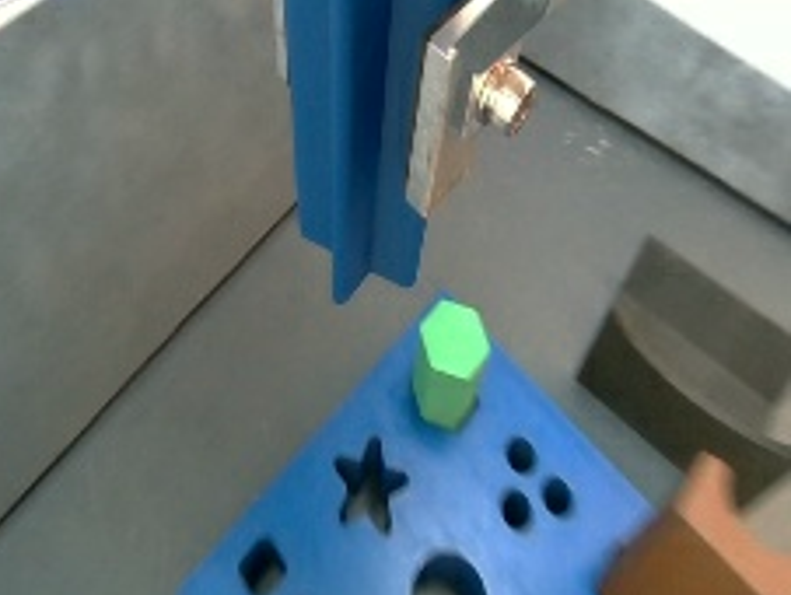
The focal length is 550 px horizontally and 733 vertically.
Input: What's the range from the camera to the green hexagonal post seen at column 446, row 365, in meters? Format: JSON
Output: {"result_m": 0.312}
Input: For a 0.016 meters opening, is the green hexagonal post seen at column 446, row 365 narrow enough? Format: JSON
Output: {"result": false}
